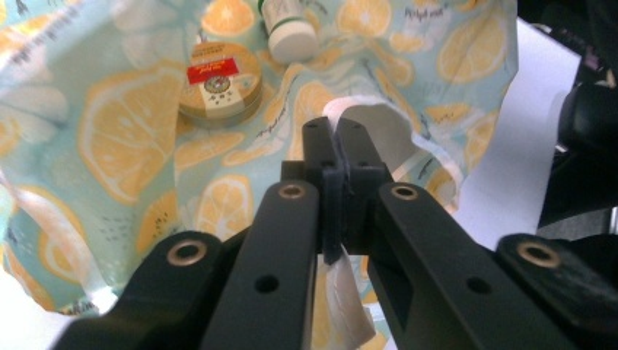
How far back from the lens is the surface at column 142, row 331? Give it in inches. About 1.7 inches.
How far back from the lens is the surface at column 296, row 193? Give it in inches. About 3.1 inches.
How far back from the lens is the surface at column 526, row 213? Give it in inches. About 11.6 inches.
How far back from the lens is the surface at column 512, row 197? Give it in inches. About 11.6 inches.
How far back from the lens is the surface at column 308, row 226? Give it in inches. About 2.5 inches.
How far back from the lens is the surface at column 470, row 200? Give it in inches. About 11.0 inches.
